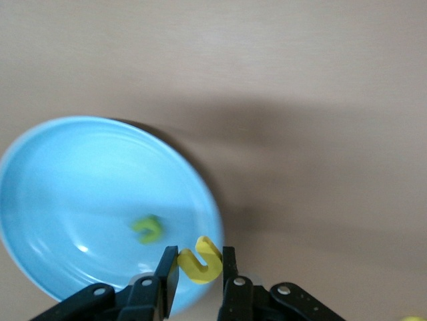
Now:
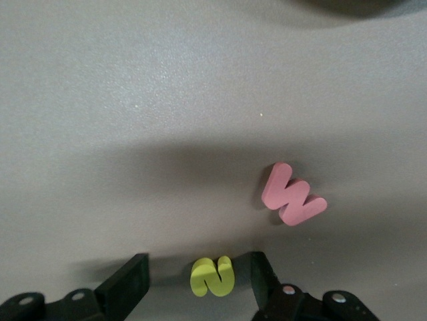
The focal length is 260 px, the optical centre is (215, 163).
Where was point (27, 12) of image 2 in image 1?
[403, 165]
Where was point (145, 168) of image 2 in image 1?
[414, 261]
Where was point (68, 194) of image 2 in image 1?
[363, 258]
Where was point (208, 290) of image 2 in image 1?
out of view
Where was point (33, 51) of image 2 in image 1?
[393, 185]
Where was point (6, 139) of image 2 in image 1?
[348, 222]
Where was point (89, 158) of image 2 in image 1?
[386, 246]
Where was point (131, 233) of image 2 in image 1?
[383, 289]
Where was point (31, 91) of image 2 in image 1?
[377, 203]
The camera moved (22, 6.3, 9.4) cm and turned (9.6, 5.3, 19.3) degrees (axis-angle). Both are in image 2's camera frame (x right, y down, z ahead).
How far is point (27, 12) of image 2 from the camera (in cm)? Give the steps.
In image 1: (403, 165)
Lens distortion: small
With the camera's turn undone = (403, 165) rotated by (-9.6, -5.3, -19.3) degrees = (366, 152)
Disparity in x = 366 - 27 = 339 px
Pixels from centre = 366 - 215 = 151 px
Depth = (focal length * move right - pixels from centre * move ahead) / disparity = (260 * 22 - 151 * 9.4) / 339 = (5720 - 1419.4) / 339 = 4300.6 / 339 = 12.7 cm
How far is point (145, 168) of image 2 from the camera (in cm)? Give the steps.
In image 1: (414, 261)
Lens distortion: small
With the camera's turn undone = (414, 261) rotated by (-9.6, -5.3, -19.3) degrees = (415, 236)
Disparity in x = 415 - 145 = 270 px
Pixels from centre = 415 - 215 = 200 px
Depth = (focal length * move right - pixels from centre * move ahead) / disparity = (260 * 22 - 200 * 9.4) / 270 = (5720 - 1880) / 270 = 3840 / 270 = 14.2 cm
